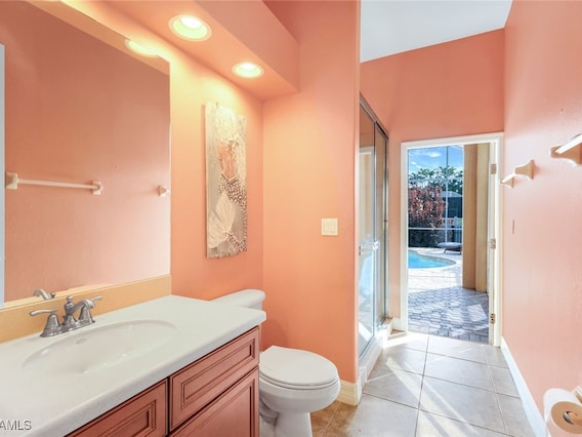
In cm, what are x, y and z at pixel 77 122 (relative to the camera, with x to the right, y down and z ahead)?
(-85, -38, 112)

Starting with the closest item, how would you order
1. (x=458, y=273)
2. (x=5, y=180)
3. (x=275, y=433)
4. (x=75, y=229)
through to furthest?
1. (x=5, y=180)
2. (x=75, y=229)
3. (x=275, y=433)
4. (x=458, y=273)

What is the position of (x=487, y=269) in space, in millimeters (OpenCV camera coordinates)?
(3142, 813, 4595)

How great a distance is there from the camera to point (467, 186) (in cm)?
480

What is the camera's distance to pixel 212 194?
1.71m

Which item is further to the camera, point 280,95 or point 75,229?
point 280,95

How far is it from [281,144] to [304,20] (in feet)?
2.91

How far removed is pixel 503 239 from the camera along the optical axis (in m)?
2.69

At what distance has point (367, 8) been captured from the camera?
8.26 feet

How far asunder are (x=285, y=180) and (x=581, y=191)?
1.56 meters

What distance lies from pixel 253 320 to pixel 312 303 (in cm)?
98

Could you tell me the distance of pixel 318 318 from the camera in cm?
203

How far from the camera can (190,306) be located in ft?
4.19

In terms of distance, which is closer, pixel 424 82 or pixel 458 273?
pixel 424 82

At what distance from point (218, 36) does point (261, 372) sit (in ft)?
5.70

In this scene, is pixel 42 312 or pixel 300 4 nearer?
pixel 42 312

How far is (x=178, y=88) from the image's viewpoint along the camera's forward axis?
1520 millimetres

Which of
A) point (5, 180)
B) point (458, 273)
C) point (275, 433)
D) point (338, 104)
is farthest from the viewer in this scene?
point (458, 273)

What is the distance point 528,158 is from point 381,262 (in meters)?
1.58

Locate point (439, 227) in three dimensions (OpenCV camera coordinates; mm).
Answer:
(3641, 215, 7046)

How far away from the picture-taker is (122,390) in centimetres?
67

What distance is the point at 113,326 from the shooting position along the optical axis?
1061 millimetres

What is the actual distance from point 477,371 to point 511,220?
129 cm
